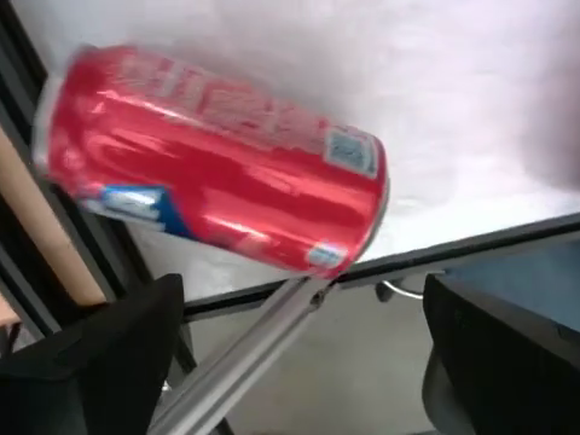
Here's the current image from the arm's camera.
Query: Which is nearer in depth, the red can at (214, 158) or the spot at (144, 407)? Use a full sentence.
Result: Comparing the red can at (214, 158) with the spot at (144, 407), the nearer to the camera is the spot at (144, 407).
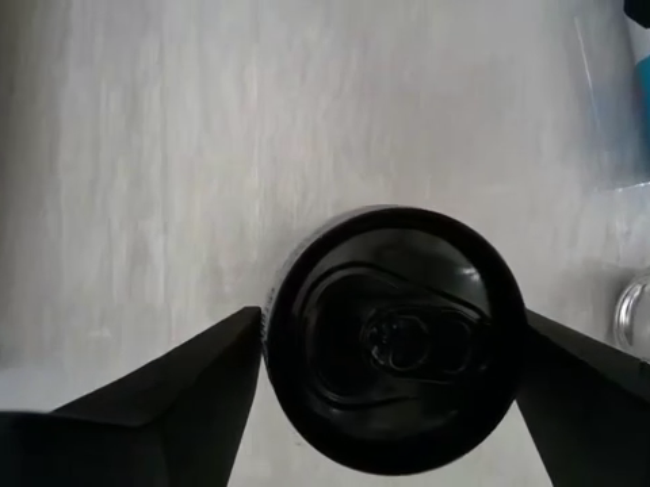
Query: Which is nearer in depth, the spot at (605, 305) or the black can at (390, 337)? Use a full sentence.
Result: Comparing the spot at (605, 305) with the black can at (390, 337), the nearer to the camera is the black can at (390, 337).
